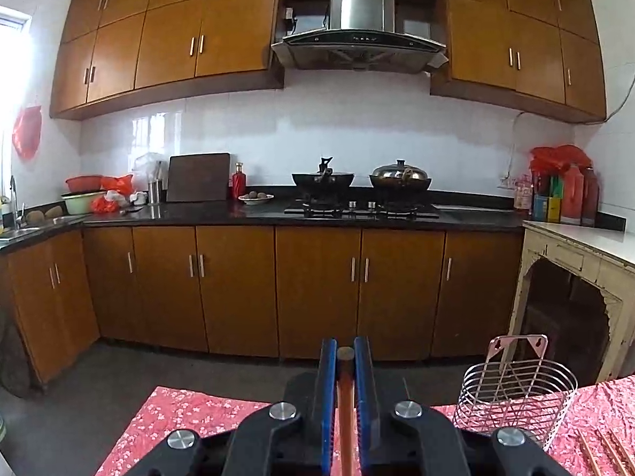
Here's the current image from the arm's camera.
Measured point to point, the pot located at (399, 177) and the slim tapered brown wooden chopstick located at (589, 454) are 55.6 inches apart.
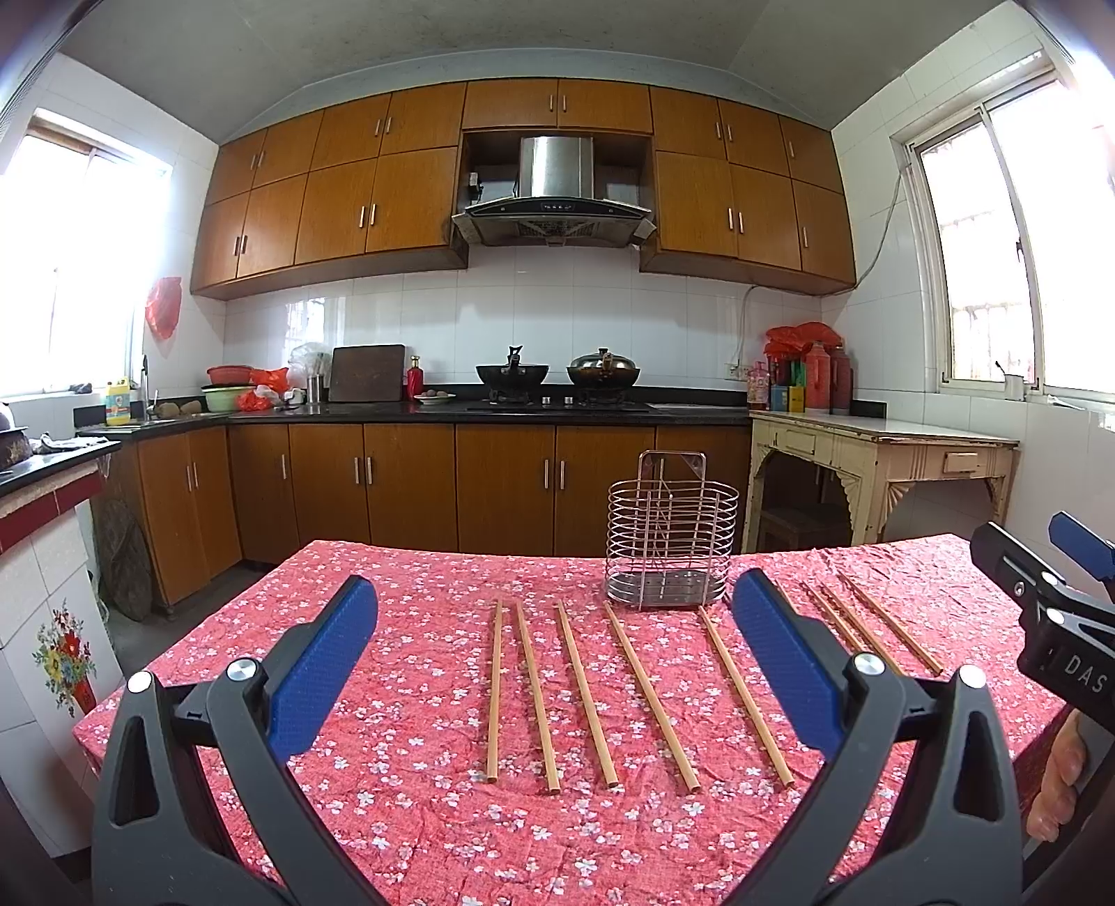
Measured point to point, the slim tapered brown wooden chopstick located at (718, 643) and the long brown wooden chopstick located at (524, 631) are 7.6 inches apart.
